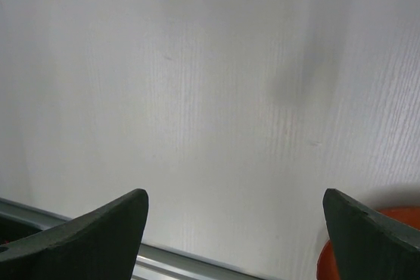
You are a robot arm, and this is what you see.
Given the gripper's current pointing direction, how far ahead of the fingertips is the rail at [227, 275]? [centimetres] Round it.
4
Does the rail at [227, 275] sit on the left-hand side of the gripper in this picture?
Yes.
